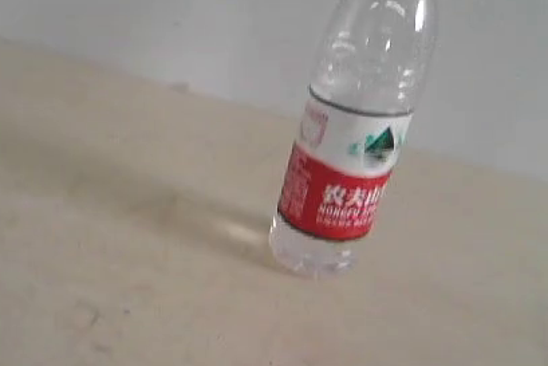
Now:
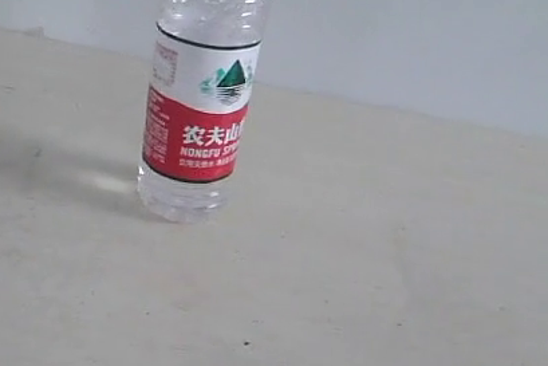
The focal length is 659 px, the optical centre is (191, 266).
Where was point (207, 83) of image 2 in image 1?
[354, 147]
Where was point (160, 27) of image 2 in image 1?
[312, 91]
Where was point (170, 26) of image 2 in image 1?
[323, 91]
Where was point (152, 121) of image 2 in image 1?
[292, 178]
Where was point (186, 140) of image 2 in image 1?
[326, 198]
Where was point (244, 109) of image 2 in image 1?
[388, 174]
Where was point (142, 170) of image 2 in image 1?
[276, 224]
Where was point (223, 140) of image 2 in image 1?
[363, 201]
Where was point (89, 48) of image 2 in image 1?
[229, 105]
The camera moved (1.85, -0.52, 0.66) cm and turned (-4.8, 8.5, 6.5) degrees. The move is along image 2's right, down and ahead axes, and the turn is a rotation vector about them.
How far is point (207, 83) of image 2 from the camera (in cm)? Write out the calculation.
Same point in image 1: (354, 147)
Lens distortion: small
With the camera's turn undone = (354, 147) rotated by (4.8, -8.5, -6.5) degrees = (238, 80)
Parallax in x = 238 - 207 = 31 px
Pixels from centre = 238 - 191 = 47 px
Depth = (focal length * move right - pixels from centre * move ahead) / parallax = (659 * 1.85 - 47 * 0.66) / 31 = (1219.15 - 31.02) / 31 = 1188.13 / 31 = 38.3 cm
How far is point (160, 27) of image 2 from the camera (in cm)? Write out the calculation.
Same point in image 1: (312, 91)
Lens distortion: small
With the camera's turn undone = (312, 91) rotated by (4.8, -8.5, -6.5) degrees = (191, 26)
Parallax in x = 191 - 160 = 31 px
Pixels from centre = 191 - 191 = 0 px
Depth = (focal length * move right - pixels from centre * move ahead) / parallax = (659 * 1.85 - 0 * 0.66) / 31 = (1219.15 - 0) / 31 = 1219.15 / 31 = 39.3 cm
